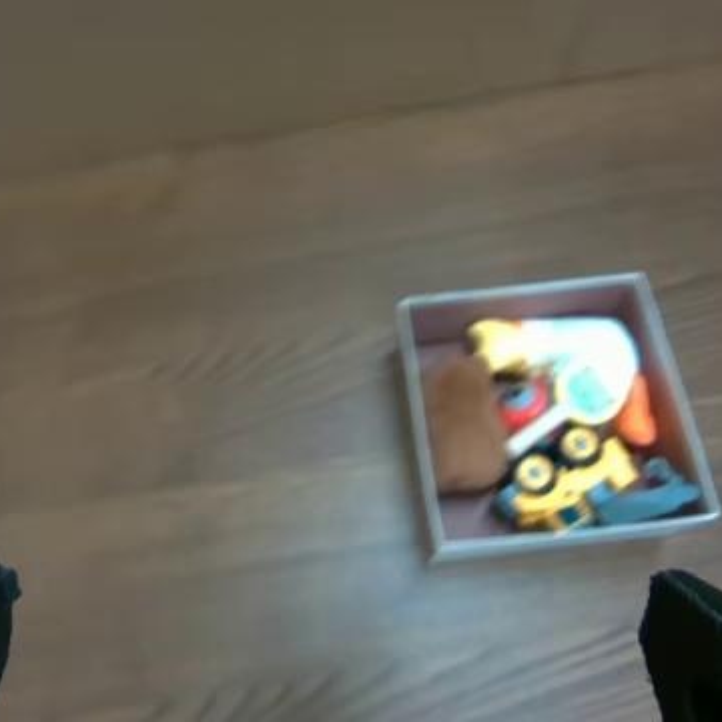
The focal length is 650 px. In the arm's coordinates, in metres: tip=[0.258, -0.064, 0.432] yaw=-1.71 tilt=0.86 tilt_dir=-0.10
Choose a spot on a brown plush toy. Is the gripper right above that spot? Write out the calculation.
Brown plush toy: at (464, 428)
Spot straight below the gripper: (351, 628)
Error right in the picture ≈ 0.084 m
Error up in the picture ≈ 0.136 m
Picture right, in the arm's axes = (cos(yaw), sin(yaw)) = (cos(-1.71), sin(-1.71)) = (-0.139, -0.990)
Picture up, in the arm's axes = (-sin(yaw), cos(yaw)) = (0.990, -0.139)
Move = error right × picture right + error up × picture up = 0.084 × (-0.139, -0.990) + 0.136 × (0.990, -0.139) = (0.123, -0.102) m
Goal = tip + move = (0.258, -0.064) + (0.123, -0.102) = (0.381, -0.166) m
Length of the move = √(0.123² + (-0.102)²) = 0.160 m
Lined up (within 0.02 m)? 0.160 ≥ 0.02, so no
